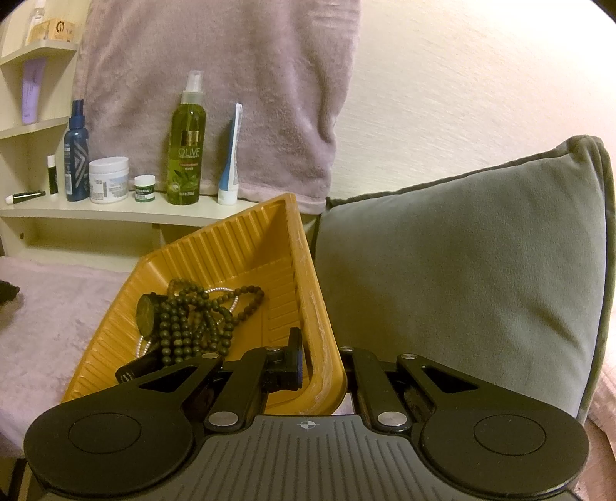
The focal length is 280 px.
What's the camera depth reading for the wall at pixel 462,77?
372 mm
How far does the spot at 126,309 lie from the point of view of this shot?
224 mm
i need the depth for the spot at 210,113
328 mm
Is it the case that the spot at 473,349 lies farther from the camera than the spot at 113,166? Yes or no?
no
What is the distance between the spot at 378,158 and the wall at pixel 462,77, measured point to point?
230 mm
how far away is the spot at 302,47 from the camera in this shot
297 mm
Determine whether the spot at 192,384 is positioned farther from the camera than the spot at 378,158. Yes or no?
no
